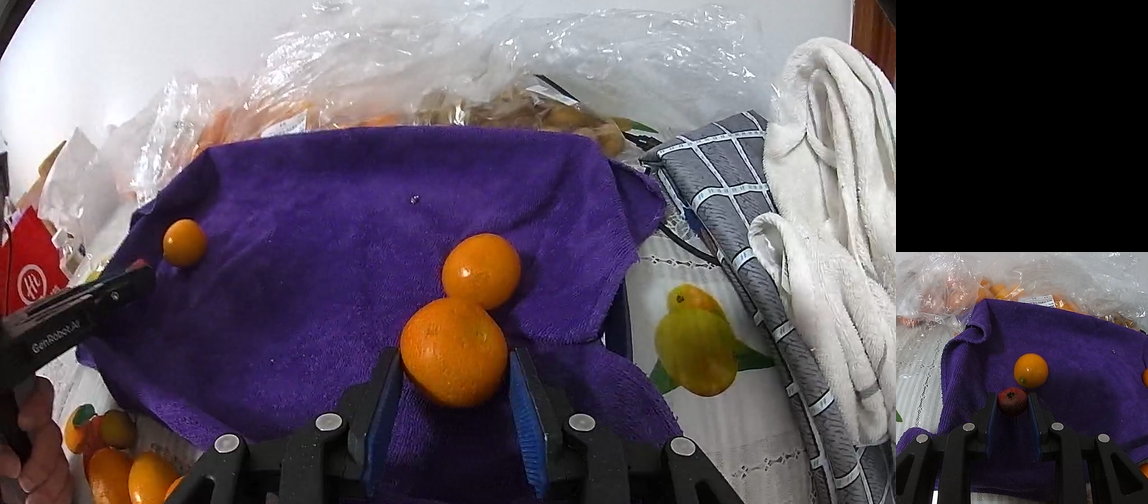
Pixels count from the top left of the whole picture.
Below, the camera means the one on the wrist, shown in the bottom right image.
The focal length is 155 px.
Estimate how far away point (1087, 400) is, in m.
0.150
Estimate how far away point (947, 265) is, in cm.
18.2
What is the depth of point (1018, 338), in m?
0.204
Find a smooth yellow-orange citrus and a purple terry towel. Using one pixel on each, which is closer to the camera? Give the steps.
Smooth yellow-orange citrus: at (1031, 370), depth ≈ 13.8 cm
Purple terry towel: at (1077, 344), depth ≈ 21.4 cm
Depths: 13.8 < 21.4
Closer to the camera: smooth yellow-orange citrus
